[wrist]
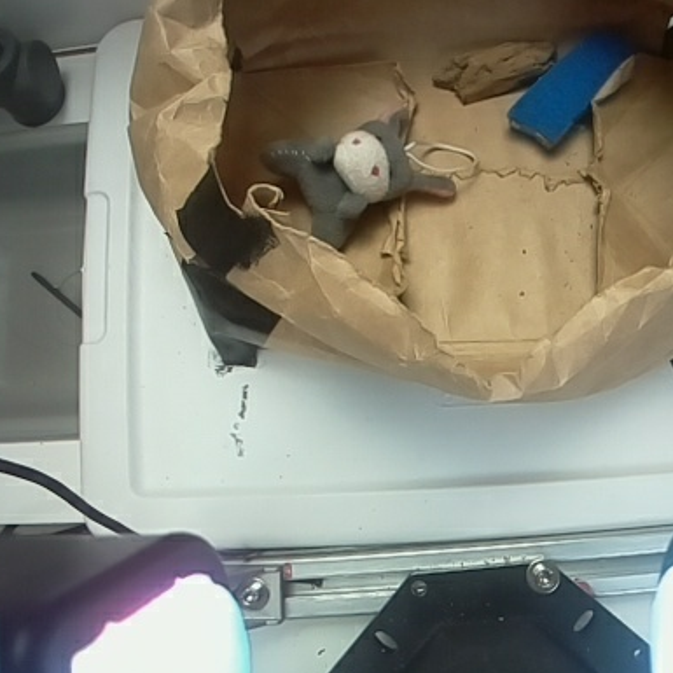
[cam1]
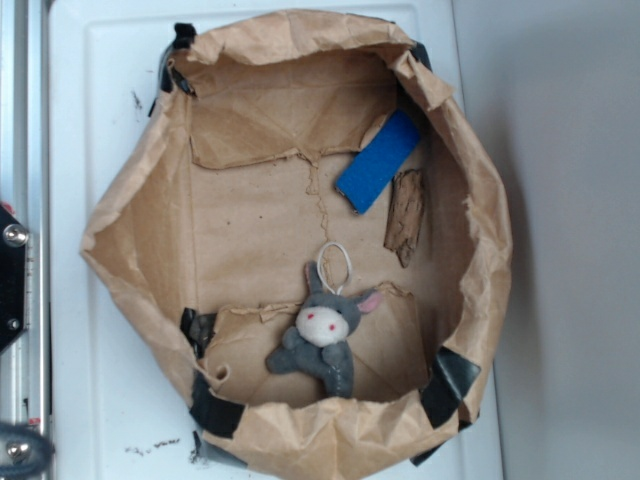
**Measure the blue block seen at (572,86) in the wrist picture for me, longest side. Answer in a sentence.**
It's 70 millimeters long.

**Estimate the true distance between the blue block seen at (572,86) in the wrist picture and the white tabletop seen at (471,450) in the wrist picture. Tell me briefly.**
~189 millimeters

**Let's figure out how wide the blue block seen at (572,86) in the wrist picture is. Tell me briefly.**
Approximately 28 millimeters.

